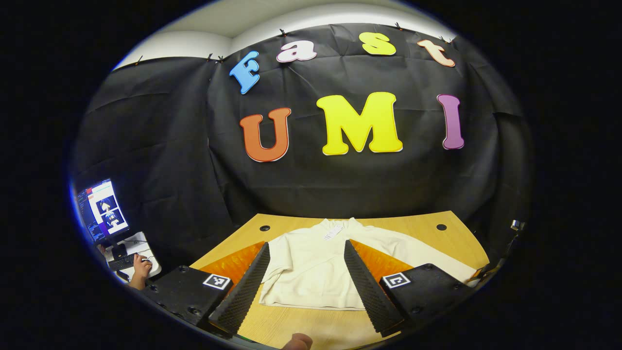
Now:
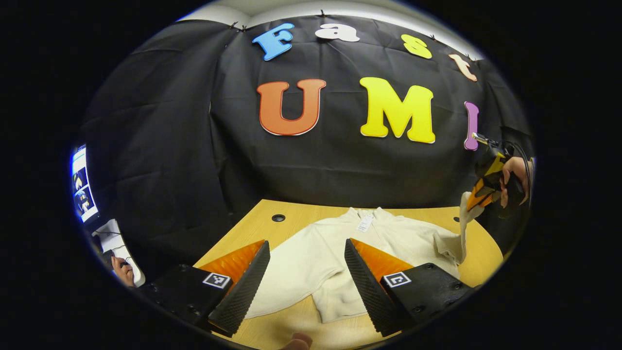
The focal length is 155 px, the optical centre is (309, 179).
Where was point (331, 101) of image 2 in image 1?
[297, 127]
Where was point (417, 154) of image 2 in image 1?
[386, 163]
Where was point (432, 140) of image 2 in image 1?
[399, 147]
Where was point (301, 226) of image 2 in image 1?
[278, 235]
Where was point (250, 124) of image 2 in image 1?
[240, 154]
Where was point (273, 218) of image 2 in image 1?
[261, 228]
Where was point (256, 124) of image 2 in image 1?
[244, 154]
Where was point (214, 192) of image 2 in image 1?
[221, 209]
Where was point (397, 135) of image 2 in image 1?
[358, 150]
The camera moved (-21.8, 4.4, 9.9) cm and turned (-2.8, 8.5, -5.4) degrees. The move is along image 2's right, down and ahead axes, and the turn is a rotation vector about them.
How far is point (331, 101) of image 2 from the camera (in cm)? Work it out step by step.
Match in image 1: (297, 127)
Lens distortion: too large to triangulate
Estimated depth ~ 55.5 cm
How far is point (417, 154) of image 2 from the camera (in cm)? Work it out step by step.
Match in image 1: (386, 163)
Lens distortion: too large to triangulate
Estimated depth ~ 52.0 cm
